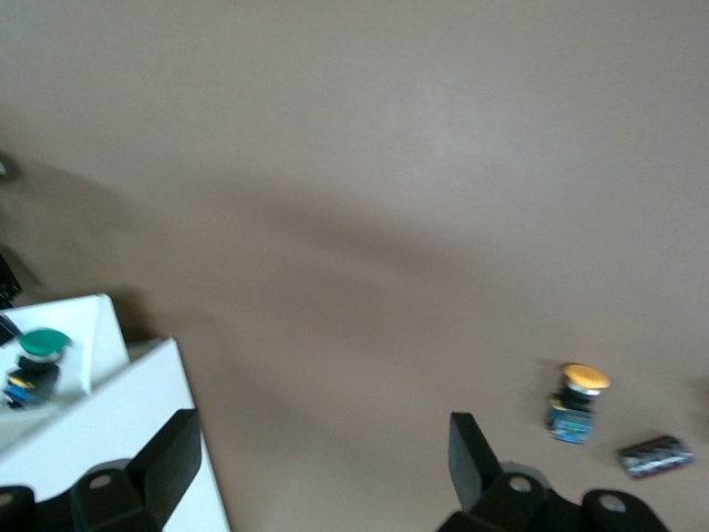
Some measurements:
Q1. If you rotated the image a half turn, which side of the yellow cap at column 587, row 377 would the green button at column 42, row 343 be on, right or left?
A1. right

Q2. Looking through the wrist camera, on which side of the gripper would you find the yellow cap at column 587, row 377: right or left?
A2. right

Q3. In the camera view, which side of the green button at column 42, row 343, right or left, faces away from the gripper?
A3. left

